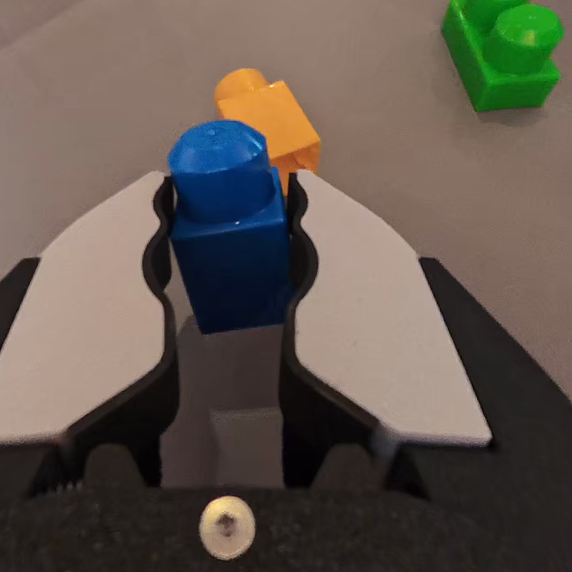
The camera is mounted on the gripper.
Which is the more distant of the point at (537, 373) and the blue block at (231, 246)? The blue block at (231, 246) is further away.
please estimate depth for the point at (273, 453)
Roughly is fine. 0.17 m from the camera.
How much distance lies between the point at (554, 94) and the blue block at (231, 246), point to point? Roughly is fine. Best guess: 0.20 m.
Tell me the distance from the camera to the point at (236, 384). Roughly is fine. Roughly 0.17 m from the viewpoint.
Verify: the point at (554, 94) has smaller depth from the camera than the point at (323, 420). No
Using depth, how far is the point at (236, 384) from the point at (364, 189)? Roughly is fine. About 0.10 m apart.
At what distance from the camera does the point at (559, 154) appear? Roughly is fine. The point at (559, 154) sits about 0.21 m away.
